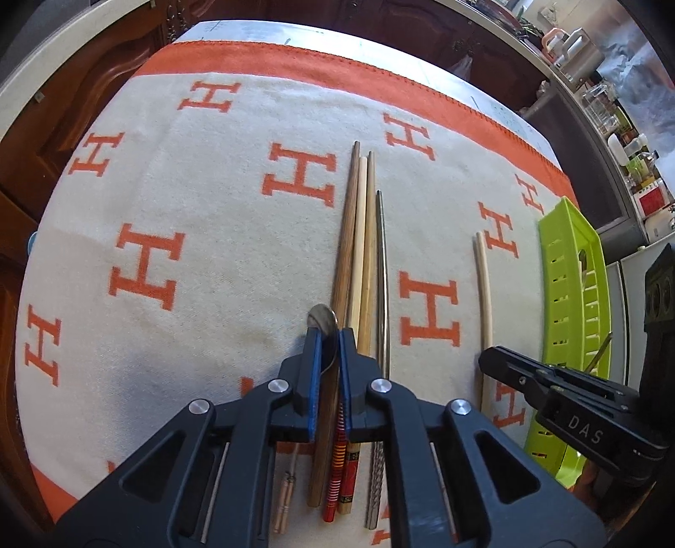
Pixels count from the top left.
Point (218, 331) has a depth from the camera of 120 millimetres.
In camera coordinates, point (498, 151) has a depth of 240 millimetres.
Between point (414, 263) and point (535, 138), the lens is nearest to point (414, 263).
